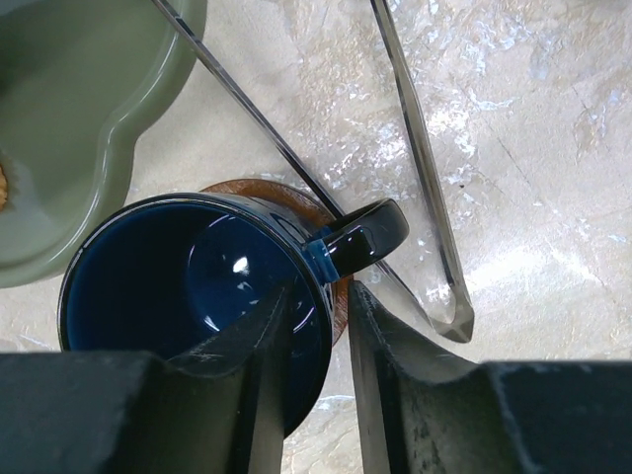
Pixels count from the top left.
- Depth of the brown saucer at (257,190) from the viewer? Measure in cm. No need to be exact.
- 20 cm
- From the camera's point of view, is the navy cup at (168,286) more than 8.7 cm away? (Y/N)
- Y
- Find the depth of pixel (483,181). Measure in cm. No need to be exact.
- 20 cm
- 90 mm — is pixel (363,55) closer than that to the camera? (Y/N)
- N
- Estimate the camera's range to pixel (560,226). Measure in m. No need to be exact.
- 0.20 m
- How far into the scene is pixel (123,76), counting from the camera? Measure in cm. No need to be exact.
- 20 cm
